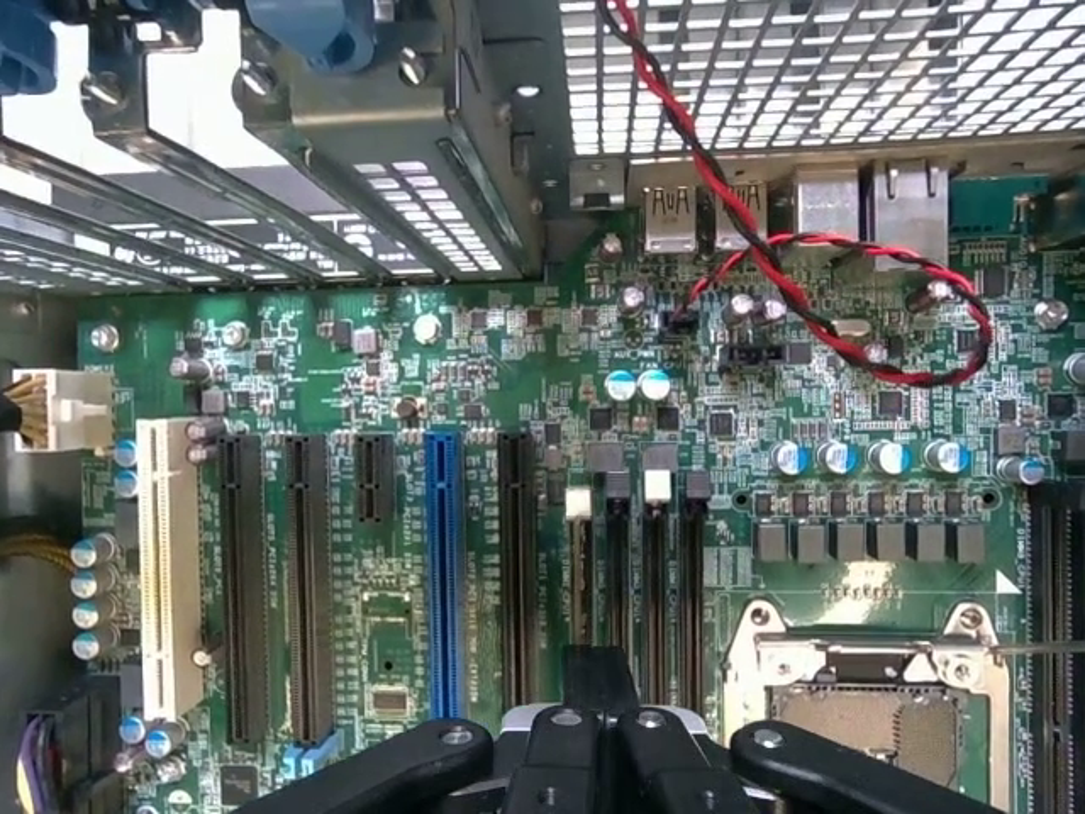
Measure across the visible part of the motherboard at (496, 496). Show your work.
Physical size ≈ 27.8 cm
Edge pixels: (83, 497), (1061, 495)
Size in pixels = √((1061 − 83)² + (497 − 495)²) = 978 px
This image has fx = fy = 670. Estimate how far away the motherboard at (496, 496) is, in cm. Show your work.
Depth = focal length × physical size ÷ size in pixels = 670 × 27.8 ÷ 978 = 19.0 cm
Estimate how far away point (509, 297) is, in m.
0.193
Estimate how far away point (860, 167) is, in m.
0.157
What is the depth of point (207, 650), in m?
0.191
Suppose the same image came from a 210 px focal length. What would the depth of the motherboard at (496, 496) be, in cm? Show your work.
Depth = focal length × physical size ÷ size in pixels = 210 × 27.8 ÷ 978 = 6.0 cm
